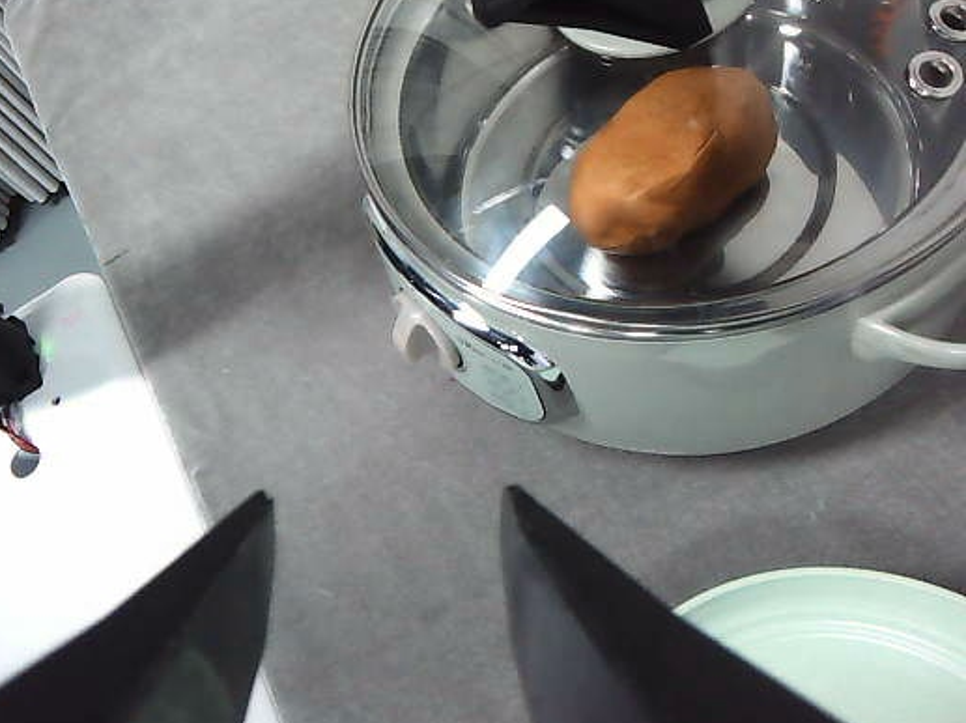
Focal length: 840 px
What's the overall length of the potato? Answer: approximately 91 mm
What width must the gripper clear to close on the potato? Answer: approximately 59 mm
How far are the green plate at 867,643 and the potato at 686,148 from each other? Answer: approximately 198 mm
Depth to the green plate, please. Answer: approximately 316 mm
